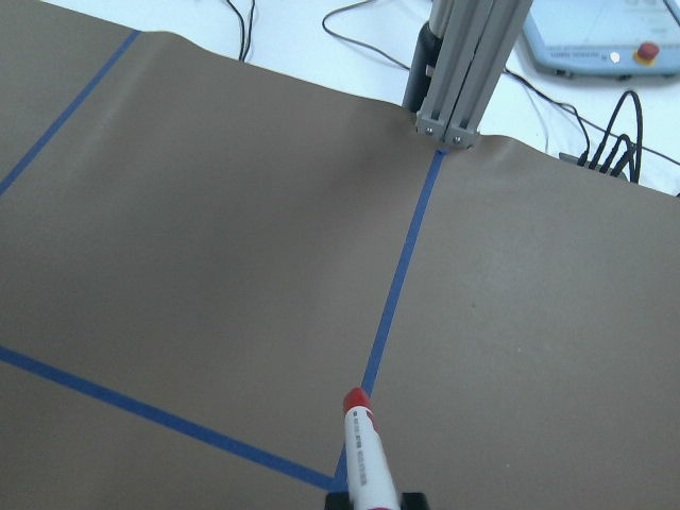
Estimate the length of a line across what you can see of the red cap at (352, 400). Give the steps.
Real span ≈ 1.1 cm
Edge pixels: (343, 402), (368, 397)
Apparent span = √((368 - 343)² + (402 - 397)²) = 25 px
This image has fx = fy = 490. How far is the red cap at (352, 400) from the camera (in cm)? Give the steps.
Distance = focal length · real span / apparent span = 490 · 1.1 / 25 = 21.6 cm
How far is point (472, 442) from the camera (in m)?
0.405
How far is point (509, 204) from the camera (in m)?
0.527
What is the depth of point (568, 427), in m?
0.417
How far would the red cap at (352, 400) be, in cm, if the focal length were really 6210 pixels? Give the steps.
Distance = focal length · real span / apparent span = 6210 · 1.1 / 25 = 273.2 cm
